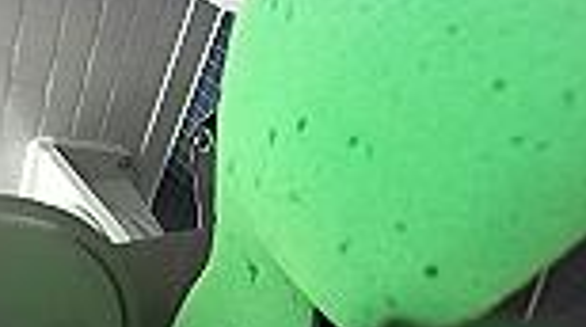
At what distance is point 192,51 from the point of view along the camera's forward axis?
111.9 centimetres

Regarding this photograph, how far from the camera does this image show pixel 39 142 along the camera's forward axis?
2.928 feet

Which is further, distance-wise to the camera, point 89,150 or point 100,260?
point 89,150

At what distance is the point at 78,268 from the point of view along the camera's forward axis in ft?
0.52

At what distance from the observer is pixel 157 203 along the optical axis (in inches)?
48.31

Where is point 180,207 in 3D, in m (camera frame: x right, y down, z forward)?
(-0.393, 0.153, 1.159)

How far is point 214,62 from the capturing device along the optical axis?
109.4 centimetres

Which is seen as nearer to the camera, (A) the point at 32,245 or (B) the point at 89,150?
(A) the point at 32,245

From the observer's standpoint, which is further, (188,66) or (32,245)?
(188,66)

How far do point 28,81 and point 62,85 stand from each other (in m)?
0.07

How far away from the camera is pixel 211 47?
110.0 centimetres

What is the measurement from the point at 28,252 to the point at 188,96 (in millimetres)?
1066

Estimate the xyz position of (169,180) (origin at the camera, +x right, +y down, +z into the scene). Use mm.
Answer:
(-443, 61, 1186)

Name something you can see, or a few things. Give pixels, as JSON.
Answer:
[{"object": "sponge", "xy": [409, 150]}]

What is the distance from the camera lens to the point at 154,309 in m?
0.20

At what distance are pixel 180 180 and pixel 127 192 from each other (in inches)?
6.77

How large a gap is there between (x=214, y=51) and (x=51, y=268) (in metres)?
1.04

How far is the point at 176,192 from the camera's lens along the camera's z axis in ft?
3.83
